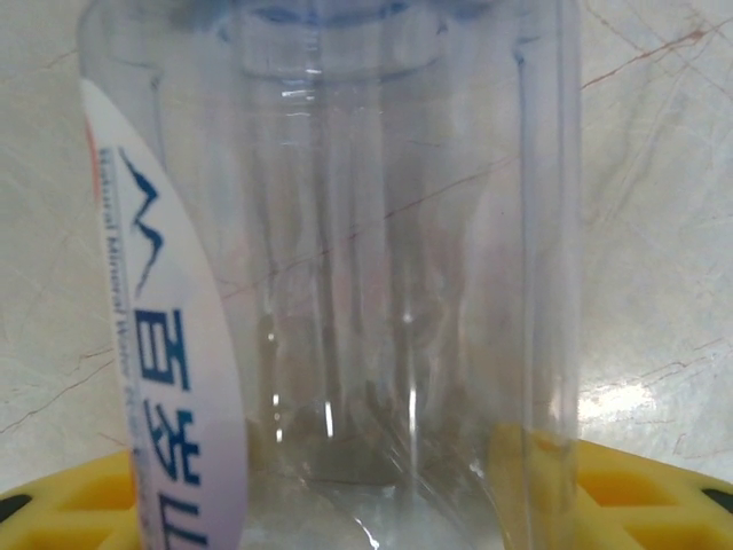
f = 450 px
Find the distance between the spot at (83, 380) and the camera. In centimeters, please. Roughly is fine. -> 9 centimeters.
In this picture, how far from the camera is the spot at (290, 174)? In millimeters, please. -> 85 millimeters.
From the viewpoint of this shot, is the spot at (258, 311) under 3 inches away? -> No.
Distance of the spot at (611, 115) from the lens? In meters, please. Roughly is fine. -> 0.08 meters.
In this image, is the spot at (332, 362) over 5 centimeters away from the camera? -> Yes.
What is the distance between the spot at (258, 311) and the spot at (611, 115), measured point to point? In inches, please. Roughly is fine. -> 3 inches.
